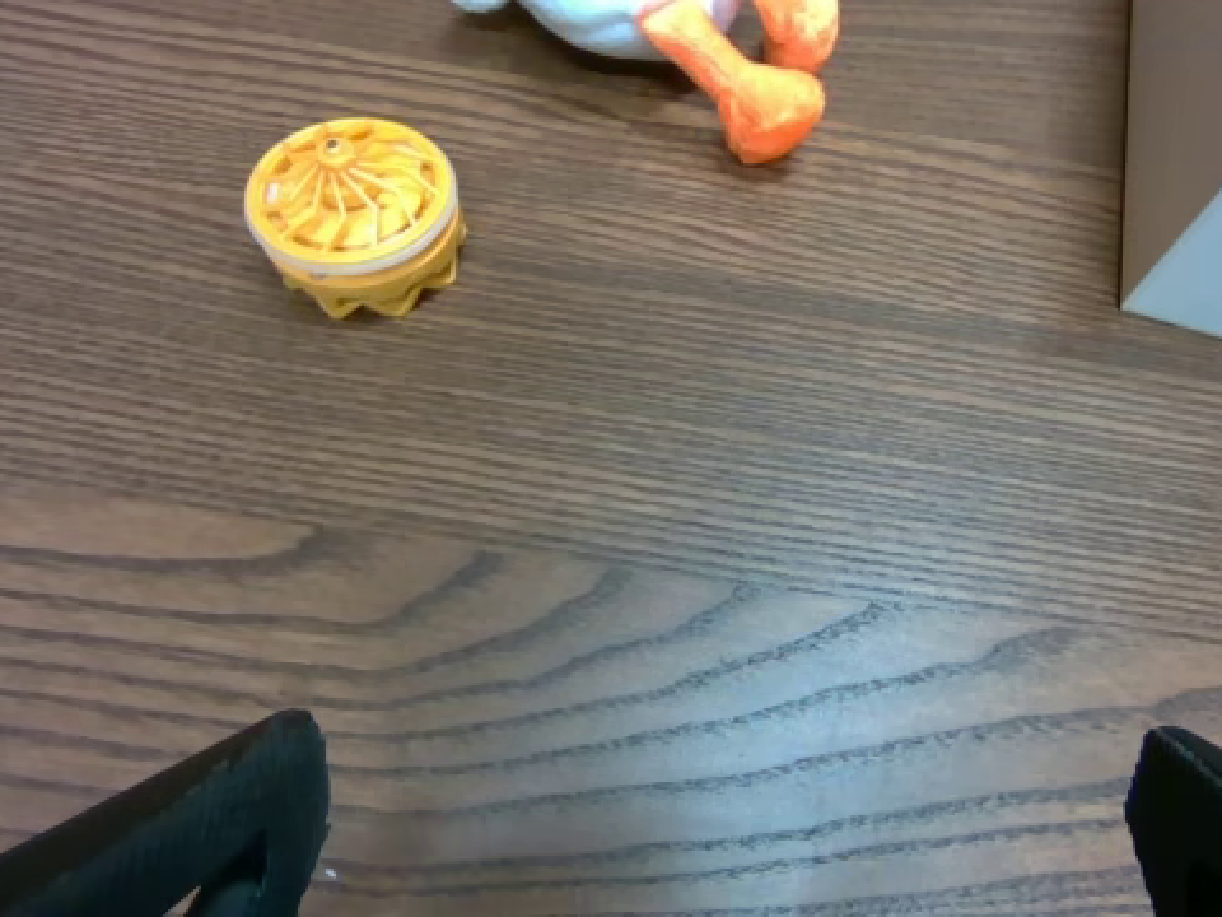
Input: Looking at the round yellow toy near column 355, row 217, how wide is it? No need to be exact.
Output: 50 millimetres.
